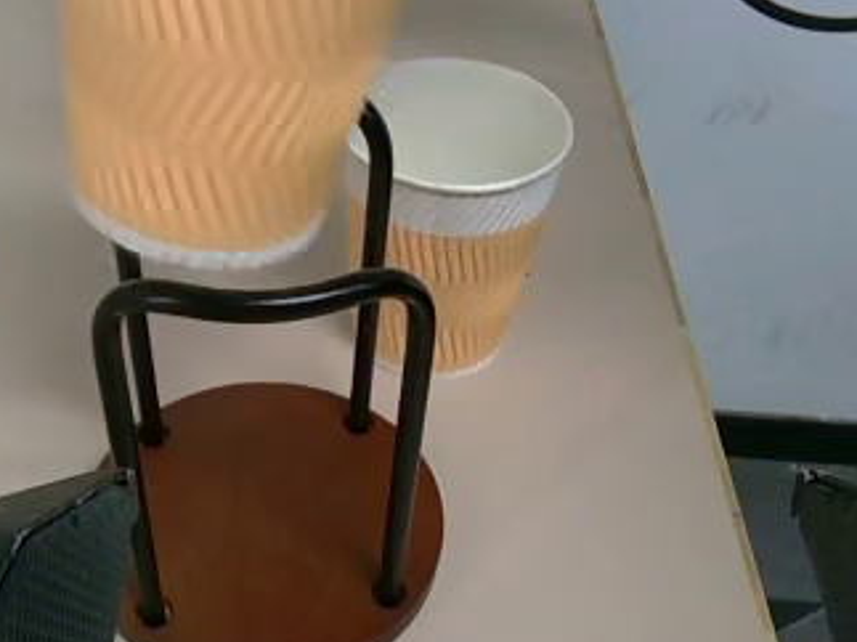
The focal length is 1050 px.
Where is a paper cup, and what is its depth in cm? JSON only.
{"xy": [484, 141], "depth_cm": 34.4}
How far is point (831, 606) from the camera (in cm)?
9.8
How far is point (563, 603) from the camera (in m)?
0.301
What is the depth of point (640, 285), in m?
0.390
